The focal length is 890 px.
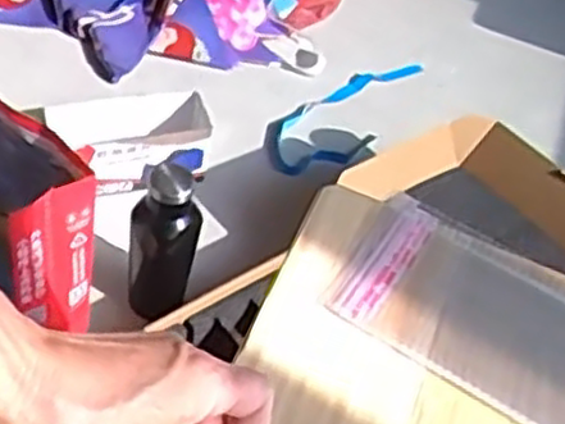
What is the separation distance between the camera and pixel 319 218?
1.722 feet

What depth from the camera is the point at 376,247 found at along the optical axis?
0.514 m

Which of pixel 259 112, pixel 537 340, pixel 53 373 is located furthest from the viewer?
pixel 259 112

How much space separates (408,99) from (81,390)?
3.769ft

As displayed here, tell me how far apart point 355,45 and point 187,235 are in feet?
2.019

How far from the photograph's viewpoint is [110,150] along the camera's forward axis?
1116 millimetres

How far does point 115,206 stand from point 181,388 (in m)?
0.889

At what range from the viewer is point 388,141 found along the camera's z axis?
131.8cm

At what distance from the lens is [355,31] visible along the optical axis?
1.472 m

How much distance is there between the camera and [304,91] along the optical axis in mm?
1388

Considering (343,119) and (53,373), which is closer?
(53,373)

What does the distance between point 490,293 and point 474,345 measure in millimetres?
38

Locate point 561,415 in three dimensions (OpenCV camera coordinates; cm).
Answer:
(13.5, 9.9, 46.3)

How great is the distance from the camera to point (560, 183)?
1.165 m

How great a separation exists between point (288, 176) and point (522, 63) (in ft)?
1.654

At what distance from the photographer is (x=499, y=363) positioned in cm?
47.7

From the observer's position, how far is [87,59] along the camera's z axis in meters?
1.345

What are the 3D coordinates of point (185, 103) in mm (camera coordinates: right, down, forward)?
(-129, -144, 1168)

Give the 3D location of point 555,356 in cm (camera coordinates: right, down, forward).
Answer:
(13.9, 7.4, 48.5)

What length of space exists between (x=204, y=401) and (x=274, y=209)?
893 mm

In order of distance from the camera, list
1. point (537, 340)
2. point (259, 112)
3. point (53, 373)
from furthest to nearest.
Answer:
1. point (259, 112)
2. point (537, 340)
3. point (53, 373)
